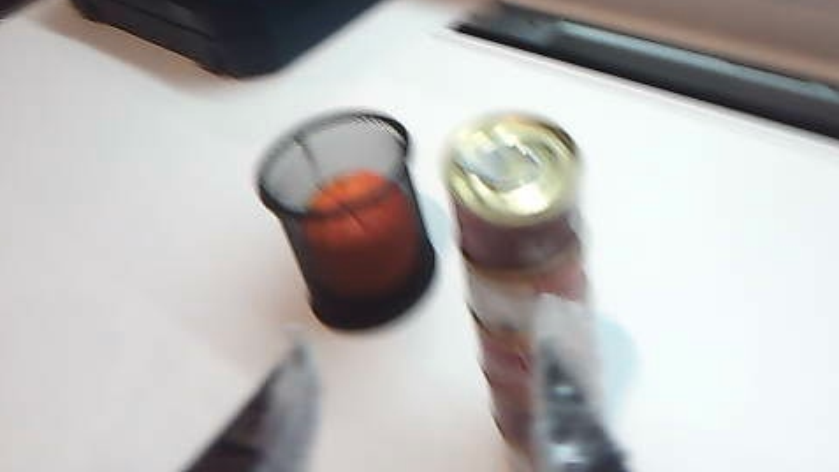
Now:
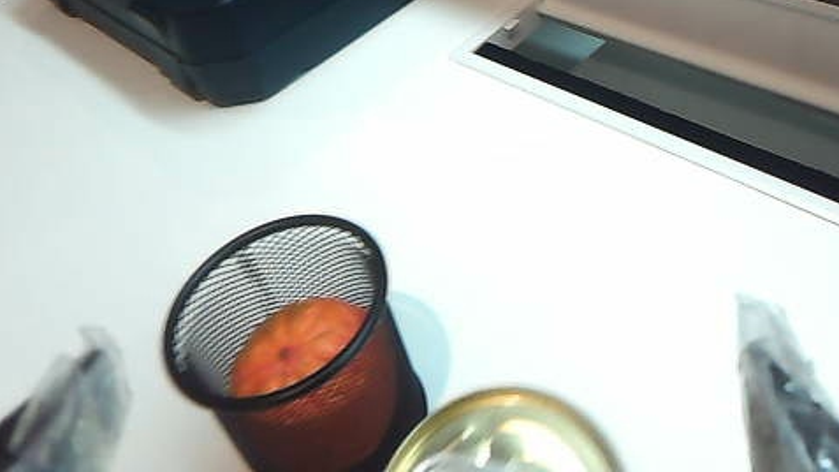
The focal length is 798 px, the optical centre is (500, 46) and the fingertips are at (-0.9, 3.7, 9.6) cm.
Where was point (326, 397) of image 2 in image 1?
[370, 222]
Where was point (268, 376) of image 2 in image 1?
[329, 203]
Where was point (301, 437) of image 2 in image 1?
[351, 254]
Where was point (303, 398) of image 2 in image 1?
[354, 219]
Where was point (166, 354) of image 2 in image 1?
[260, 191]
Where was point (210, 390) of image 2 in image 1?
[291, 209]
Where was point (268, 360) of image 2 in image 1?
[328, 197]
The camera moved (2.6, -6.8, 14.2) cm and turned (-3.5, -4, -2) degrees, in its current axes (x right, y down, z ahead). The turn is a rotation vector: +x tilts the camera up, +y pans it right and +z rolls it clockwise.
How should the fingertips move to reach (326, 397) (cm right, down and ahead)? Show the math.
Match in image 1: (370, 222)
Lens distortion: small
Corrected for the turn = (370, 222) rotated by (3.5, 4, 2) degrees = (423, 167)
Parallax in y = 167 - 397 = -230 px
Pixels from centre = 167 - 46 = 121 px
Depth = (focal length · move down - pixels from centre · move ahead) / parallax = (798 · (-6.8) - 121 · 14.2) / (-230) = (-5426.4 - 1718.2) / (-230) = -7144.6 / (-230) = 31.1 cm
Right of the camera ≈ -6.8 cm
Down from the camera ≈ 13.5 cm
From the fingertips = (right, down, depth) - fingertips = (-6.8, 13.5, 31.1) - (-0.9, 3.7, 9.6) = (-5.9, 9.8, 21.5) cm
Would closing now pinch that exact spot? no
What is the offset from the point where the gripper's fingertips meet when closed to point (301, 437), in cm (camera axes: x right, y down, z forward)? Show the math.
Match in image 1: (351, 254)
Lens distortion: small
Corrected for the turn = (351, 254) rotated by (3.5, 4, 2) degrees = (404, 197)
Parallax in y = 197 - 437 = -240 px
Pixels from centre = 197 - 46 = 151 px
Depth = (focal length · move down - pixels from centre · move ahead) / parallax = (798 · (-6.8) - 151 · 14.2) / (-240) = (-5426.4 - 2144.2) / (-240) = -7570.6 / (-240) = 31.5 cm
Right of the camera = (x - centre x) · depth / focal length = (301 - 500) · 31.5 / 798 = -7.9 cm
Down from the camera = (y - centre y) · depth / focal length = (437 - 46) · 31.5 / 798 = 15.4 cm
From the fingertips = (right, down, depth) - fingertips = (-7.9, 15.4, 31.5) - (-0.9, 3.7, 9.6) = (-7.0, 11.7, 21.9) cm
Would closing now pinch that exact spot? no
